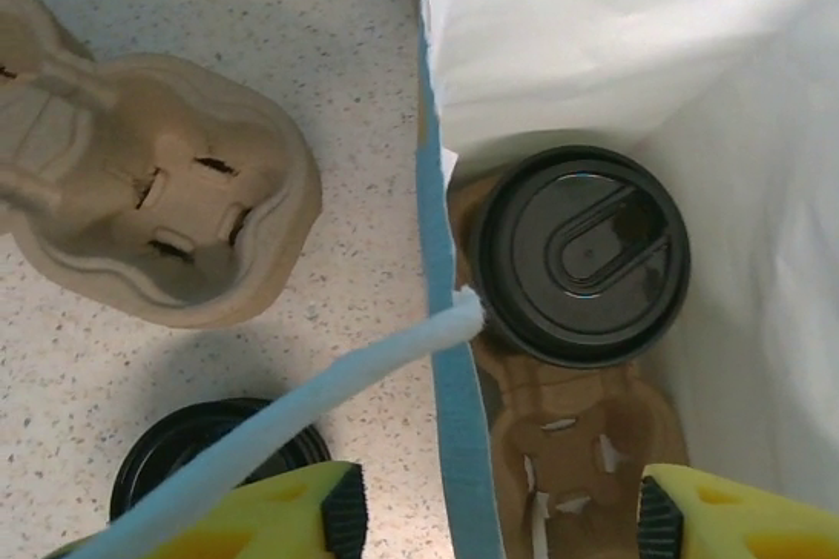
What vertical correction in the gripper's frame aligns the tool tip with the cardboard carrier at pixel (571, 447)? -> 15.8 centimeters down
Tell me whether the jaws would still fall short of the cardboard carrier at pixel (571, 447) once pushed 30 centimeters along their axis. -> No
